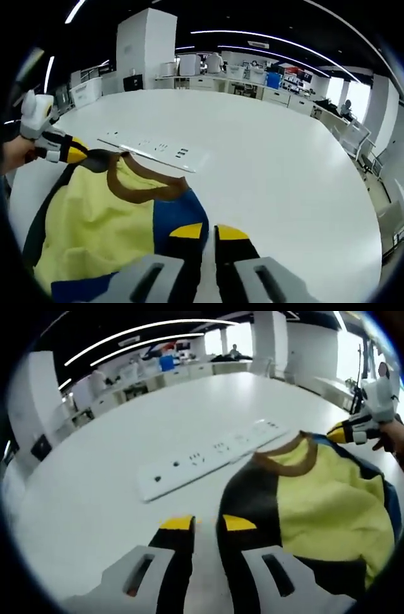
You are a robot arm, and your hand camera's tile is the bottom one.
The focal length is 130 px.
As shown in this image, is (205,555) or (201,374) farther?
(201,374)

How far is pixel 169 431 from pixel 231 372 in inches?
108.39

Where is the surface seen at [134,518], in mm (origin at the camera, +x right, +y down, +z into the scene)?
(-87, 70, 134)

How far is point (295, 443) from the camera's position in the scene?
192 millimetres

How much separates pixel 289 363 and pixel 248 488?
4.984m

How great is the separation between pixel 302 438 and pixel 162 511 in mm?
253

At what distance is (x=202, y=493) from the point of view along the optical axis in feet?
0.503

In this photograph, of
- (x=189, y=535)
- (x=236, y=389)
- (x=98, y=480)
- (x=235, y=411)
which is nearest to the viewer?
(x=189, y=535)

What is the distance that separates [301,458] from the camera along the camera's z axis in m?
0.166

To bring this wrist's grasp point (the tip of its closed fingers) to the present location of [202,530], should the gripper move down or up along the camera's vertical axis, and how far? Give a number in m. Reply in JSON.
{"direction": "down", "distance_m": 0.020}

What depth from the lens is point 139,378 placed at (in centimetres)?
146.4

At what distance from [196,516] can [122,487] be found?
123 mm

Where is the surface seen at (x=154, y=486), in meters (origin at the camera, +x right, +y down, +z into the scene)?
(-0.070, 0.035, 0.166)

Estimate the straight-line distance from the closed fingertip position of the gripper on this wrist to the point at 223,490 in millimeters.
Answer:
39

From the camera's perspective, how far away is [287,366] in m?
2.772

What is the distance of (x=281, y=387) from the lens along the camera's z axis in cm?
46.5

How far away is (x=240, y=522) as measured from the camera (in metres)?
0.099

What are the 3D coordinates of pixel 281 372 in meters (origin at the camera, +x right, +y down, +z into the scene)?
(1.794, -2.107, 2.331)

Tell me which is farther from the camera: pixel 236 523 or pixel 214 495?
pixel 214 495

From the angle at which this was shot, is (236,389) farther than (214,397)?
Yes

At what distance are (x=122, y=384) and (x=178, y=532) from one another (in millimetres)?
2216

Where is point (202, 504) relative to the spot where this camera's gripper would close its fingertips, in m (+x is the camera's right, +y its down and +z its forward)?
(-0.002, -0.002, 0.019)

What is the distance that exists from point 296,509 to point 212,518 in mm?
86

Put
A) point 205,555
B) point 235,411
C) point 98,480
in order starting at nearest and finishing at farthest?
point 205,555 → point 98,480 → point 235,411

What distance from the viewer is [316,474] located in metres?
0.141

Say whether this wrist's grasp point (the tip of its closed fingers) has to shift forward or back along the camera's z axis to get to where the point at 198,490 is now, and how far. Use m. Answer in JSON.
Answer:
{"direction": "forward", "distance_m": 0.032}

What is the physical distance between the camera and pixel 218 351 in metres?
4.090
